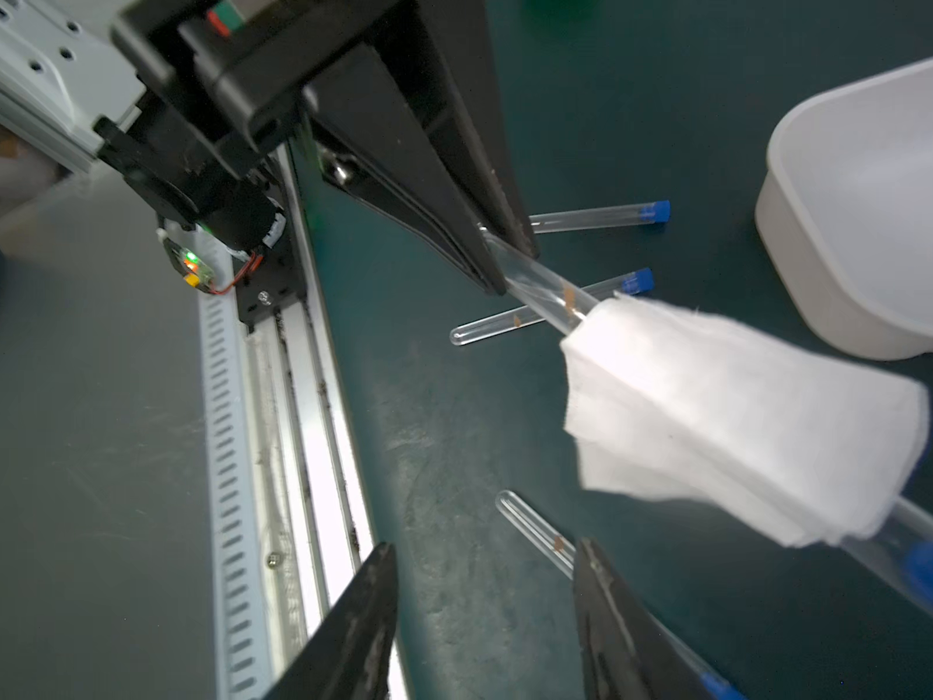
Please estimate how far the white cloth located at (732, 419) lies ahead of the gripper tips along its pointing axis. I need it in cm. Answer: About 0.7 cm.
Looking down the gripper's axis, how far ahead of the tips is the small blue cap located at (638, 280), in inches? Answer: 9.2 in in the pointing direction.
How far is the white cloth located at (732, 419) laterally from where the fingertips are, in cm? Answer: Close to 5.4 cm right.
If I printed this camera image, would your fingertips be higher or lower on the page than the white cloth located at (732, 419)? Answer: The fingertips are lower in the camera image.
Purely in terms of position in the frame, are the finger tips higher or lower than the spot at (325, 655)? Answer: The finger tips are higher in the frame.
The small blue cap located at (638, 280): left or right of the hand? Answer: Right, I think.
